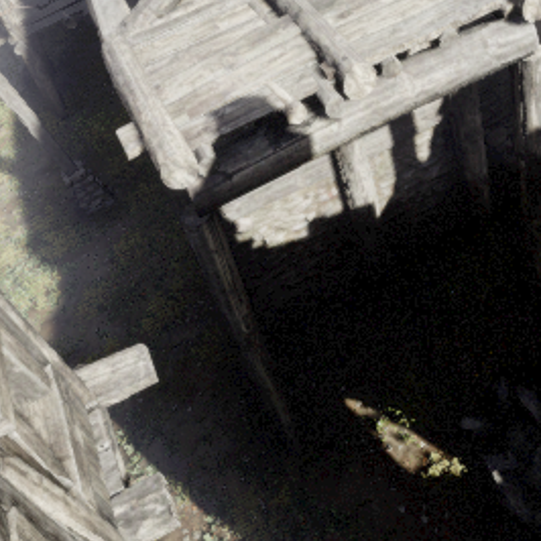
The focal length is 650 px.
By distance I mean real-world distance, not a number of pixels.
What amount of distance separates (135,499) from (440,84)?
5.37 metres

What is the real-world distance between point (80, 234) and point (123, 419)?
5.19 metres

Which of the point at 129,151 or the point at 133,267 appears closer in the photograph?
the point at 129,151

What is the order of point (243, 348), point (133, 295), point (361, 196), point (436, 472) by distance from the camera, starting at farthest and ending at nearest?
point (133, 295) > point (361, 196) > point (436, 472) > point (243, 348)

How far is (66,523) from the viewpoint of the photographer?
440 cm

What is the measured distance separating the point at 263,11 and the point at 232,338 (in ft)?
14.0

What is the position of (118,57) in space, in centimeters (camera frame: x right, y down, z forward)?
(-184, -262, 787)

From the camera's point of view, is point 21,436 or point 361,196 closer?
point 21,436

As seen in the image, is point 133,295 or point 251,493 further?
point 133,295

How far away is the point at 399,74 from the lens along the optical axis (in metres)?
7.25

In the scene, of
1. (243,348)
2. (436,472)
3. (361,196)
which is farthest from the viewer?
(361,196)

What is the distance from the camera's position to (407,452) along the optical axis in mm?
10118

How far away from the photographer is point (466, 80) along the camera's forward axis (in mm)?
7415

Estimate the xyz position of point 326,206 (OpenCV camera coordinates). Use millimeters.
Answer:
(946, -1096, 10694)

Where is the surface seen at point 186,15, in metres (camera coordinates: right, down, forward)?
(-1.06, -3.26, 8.09)

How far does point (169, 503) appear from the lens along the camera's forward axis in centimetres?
563

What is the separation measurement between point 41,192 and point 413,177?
1025 centimetres

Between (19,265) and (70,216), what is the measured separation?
5.29 feet

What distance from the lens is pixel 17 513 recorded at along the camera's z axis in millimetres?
3687

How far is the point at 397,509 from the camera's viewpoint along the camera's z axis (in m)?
9.70

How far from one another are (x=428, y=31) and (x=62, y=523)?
602 centimetres

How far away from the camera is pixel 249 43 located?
7644 mm

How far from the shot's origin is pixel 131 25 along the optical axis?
26.5 feet
